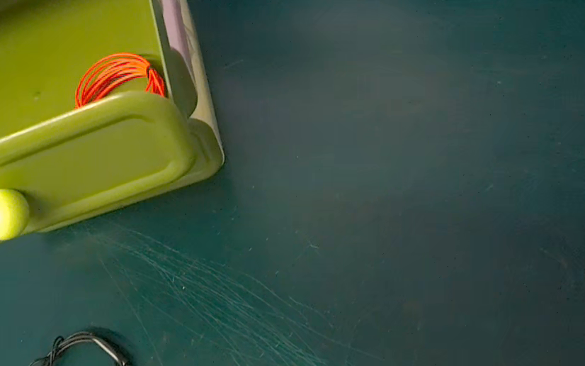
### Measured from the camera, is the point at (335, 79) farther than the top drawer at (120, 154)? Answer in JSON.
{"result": true}

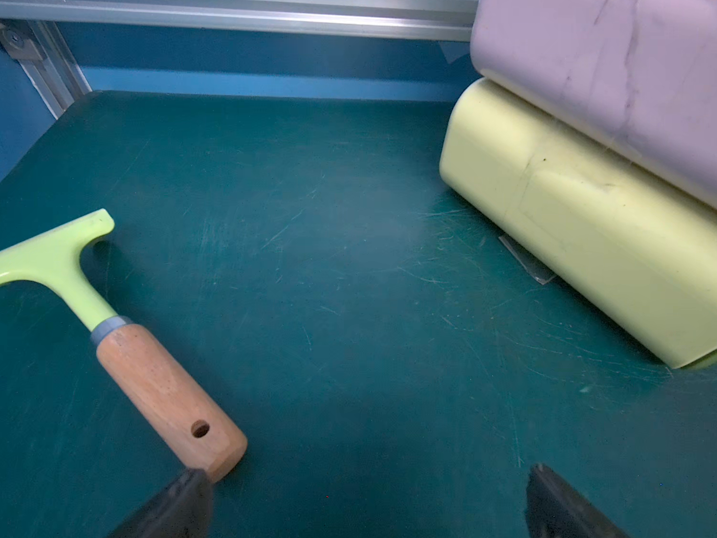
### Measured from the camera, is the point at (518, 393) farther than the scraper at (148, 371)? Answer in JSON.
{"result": true}

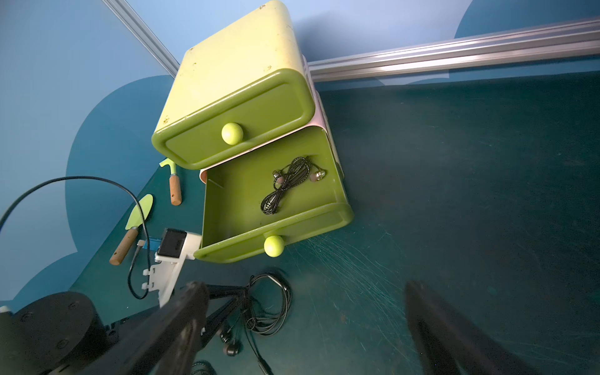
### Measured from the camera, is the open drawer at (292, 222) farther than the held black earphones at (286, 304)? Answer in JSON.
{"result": false}

